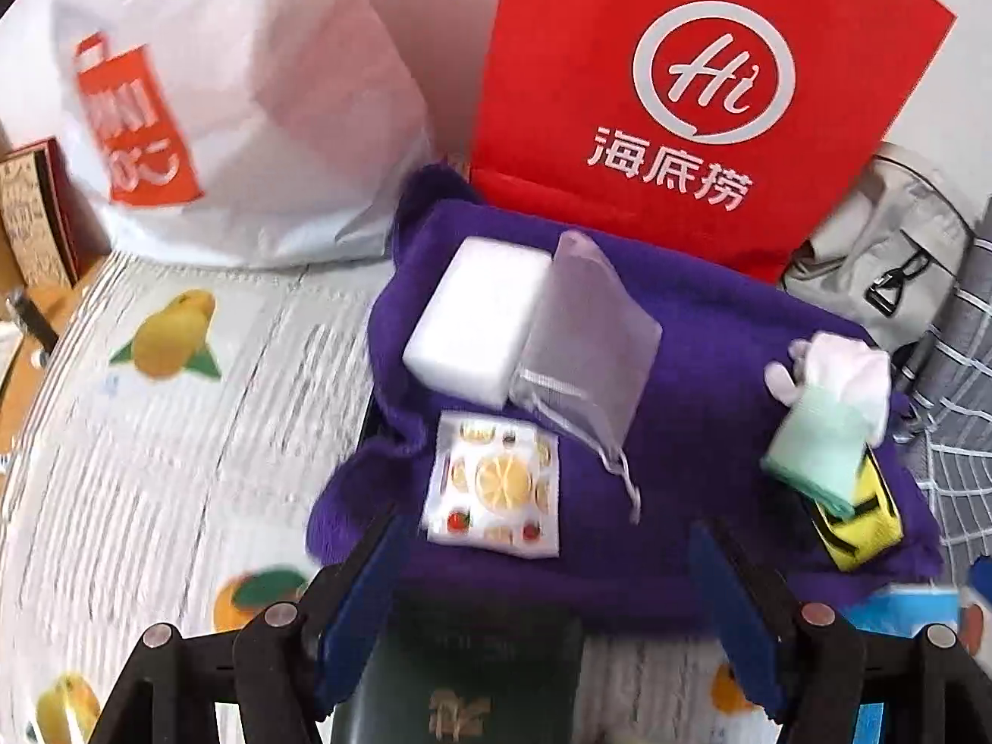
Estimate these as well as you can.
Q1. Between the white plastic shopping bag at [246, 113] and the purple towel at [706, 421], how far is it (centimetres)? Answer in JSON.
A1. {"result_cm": 28}

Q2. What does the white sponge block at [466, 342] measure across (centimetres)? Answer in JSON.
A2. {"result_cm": 5}

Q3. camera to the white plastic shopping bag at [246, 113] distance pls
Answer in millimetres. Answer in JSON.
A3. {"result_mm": 128}

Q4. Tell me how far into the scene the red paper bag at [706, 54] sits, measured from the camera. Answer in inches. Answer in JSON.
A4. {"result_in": 7}

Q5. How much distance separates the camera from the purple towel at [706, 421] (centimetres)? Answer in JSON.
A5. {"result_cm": 27}

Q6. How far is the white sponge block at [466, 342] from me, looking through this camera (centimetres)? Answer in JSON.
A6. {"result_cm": 21}

